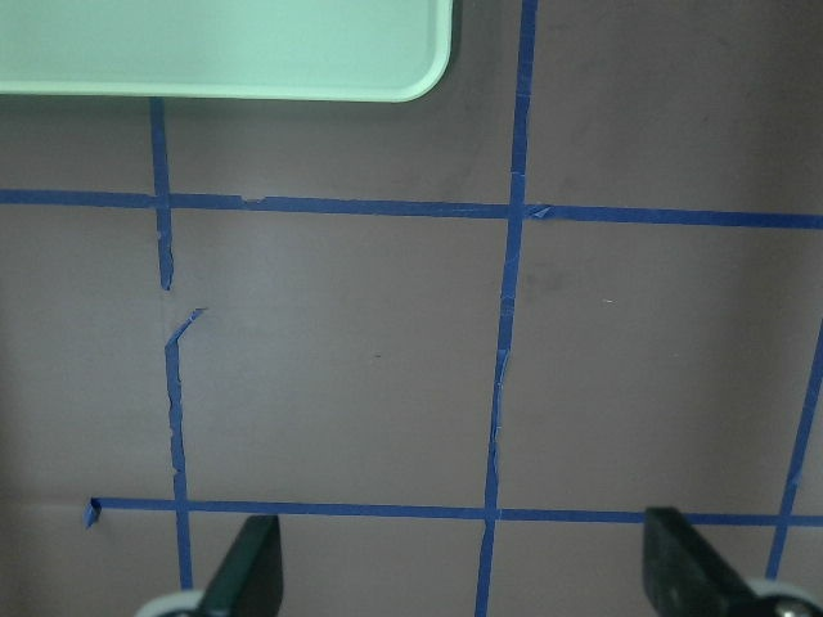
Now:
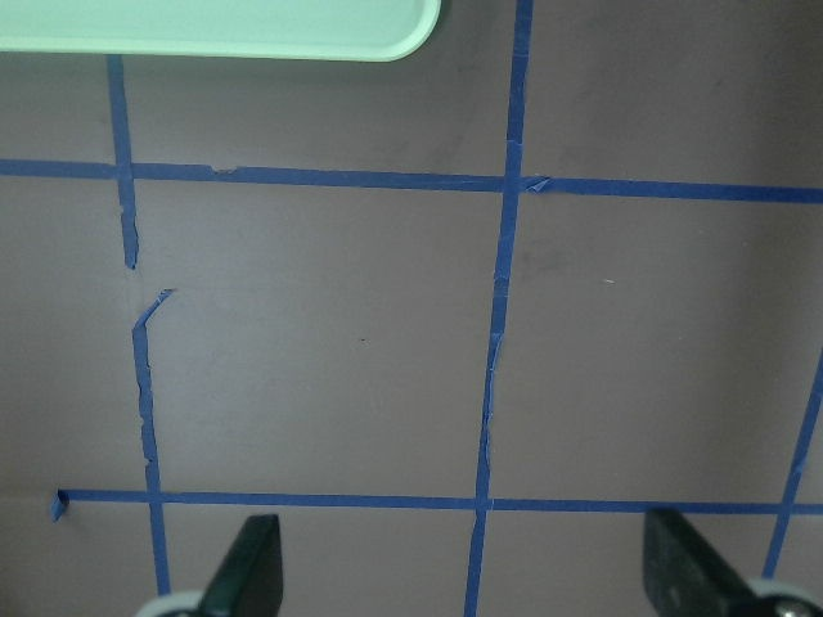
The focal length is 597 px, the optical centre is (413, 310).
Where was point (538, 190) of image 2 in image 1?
[540, 217]
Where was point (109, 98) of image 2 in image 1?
[151, 135]
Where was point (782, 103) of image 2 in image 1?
[765, 136]
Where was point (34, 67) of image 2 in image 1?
[84, 108]
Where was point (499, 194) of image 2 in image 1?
[505, 221]
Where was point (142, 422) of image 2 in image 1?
[171, 433]
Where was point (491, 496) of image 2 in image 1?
[500, 507]
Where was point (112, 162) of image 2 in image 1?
[152, 193]
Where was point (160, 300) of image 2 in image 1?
[191, 318]
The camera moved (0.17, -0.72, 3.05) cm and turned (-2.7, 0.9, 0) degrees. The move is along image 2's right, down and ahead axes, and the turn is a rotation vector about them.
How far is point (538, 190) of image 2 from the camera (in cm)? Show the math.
Same point in image 1: (540, 217)
Lens distortion: small
With the camera's turn undone = (540, 217) rotated by (2.7, -0.9, 0) degrees = (531, 188)
Parallax in x = 531 - 538 = -7 px, too small to triangulate
Depth ≈ 38.4 cm
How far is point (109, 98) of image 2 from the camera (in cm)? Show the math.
Same point in image 1: (151, 135)
Lens distortion: small
With the camera's turn undone = (151, 135) rotated by (2.7, -0.9, 0) degrees = (136, 103)
Parallax in x = 136 - 109 = 27 px
Pixels from centre = 136 - 413 = -277 px
Depth = (focal length · move right - pixels from centre · move ahead) / parallax = (597 · 0.17 - (-277) · 3.05) / 27 = (101.49 - (-844.85)) / 27 = 946.34 / 27 = 35.0 cm
